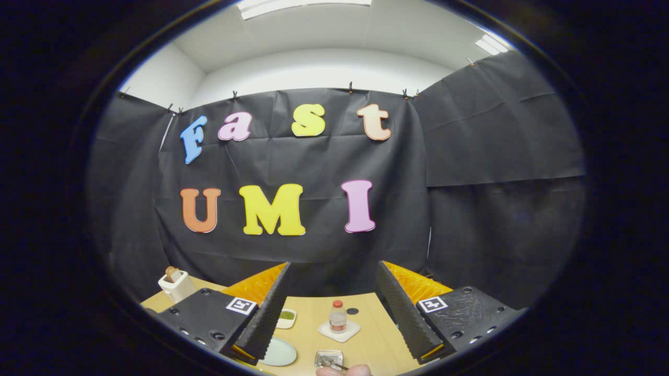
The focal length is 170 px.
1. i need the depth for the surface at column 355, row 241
Roughly 83.7 cm from the viewpoint.
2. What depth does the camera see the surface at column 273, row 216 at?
78.0 cm from the camera.
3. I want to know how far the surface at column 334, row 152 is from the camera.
The camera is 85.7 cm from the surface at column 334, row 152.
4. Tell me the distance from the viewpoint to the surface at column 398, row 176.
Around 90.2 cm.
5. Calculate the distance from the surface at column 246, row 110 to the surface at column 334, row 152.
They're about 62.6 cm apart.
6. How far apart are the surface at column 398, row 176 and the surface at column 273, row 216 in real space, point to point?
Close to 70.8 cm.
